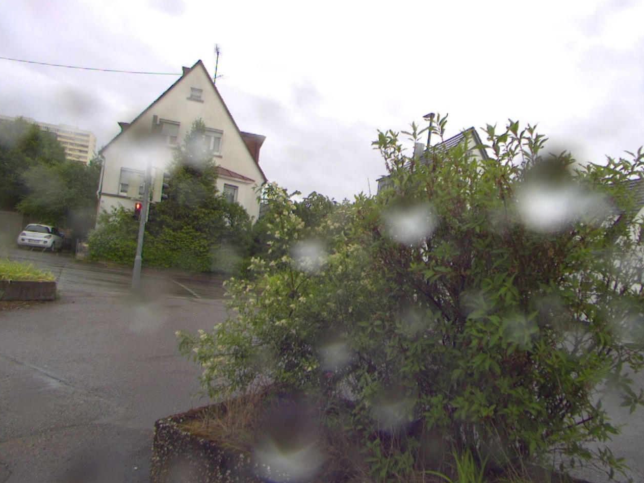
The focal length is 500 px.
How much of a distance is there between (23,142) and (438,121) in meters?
43.1

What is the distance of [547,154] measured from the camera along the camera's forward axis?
2133 millimetres

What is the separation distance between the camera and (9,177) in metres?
37.8

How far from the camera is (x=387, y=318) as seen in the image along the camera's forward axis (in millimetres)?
2701

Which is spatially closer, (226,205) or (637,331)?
(637,331)

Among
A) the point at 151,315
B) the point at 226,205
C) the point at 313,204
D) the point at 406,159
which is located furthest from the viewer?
the point at 313,204

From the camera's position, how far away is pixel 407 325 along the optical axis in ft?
8.61

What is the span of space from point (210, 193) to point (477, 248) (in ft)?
80.2

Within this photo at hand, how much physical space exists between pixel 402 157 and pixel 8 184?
42.1 m

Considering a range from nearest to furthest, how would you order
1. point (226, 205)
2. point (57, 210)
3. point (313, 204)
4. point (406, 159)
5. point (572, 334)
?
point (572, 334) < point (406, 159) < point (226, 205) < point (57, 210) < point (313, 204)

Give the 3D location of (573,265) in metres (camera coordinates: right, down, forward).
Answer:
(1.02, 0.09, 1.98)

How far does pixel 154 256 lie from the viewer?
24.4 metres

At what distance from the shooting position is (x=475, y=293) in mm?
2349

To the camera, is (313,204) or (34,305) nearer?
(34,305)

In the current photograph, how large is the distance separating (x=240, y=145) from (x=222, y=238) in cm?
510

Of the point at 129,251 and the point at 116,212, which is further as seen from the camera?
the point at 116,212

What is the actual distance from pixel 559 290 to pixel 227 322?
7532mm

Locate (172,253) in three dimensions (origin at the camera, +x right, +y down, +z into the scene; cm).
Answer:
(-713, 57, 2464)

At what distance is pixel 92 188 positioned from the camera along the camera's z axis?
30.8 meters

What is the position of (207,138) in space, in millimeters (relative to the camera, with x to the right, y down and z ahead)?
(-5732, -4970, 26115)

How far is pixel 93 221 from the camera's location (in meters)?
31.0

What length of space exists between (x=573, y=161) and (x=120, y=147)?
27.8 m

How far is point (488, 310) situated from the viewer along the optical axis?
200 centimetres
